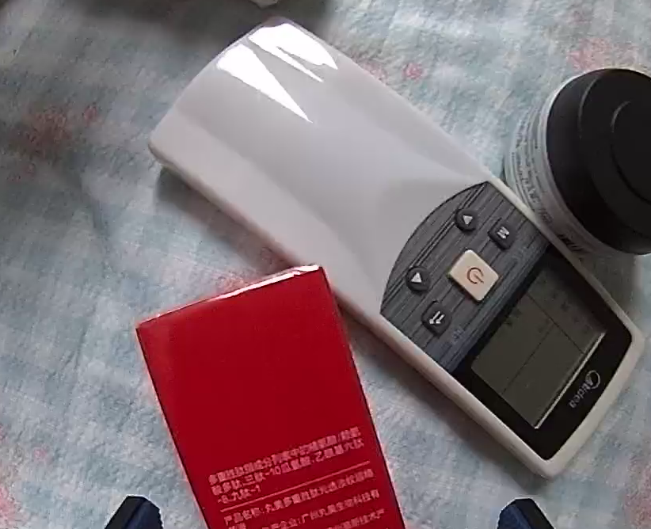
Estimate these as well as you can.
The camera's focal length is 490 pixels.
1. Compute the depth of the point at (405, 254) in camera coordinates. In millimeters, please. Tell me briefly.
Somewhere near 136 mm.
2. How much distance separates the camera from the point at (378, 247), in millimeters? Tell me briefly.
Depth: 136 mm.
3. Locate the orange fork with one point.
The camera can't see the orange fork from here.
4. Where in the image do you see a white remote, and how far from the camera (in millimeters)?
(396, 224), 137 mm
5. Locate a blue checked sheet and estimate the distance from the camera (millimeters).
(8, 327), 144 mm
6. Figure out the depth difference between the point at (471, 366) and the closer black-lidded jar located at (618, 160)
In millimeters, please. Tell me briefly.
The point at (471, 366) sits 23 mm further back.
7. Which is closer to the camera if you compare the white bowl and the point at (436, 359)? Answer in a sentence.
This image doesn't seem to have a white bowl in it.
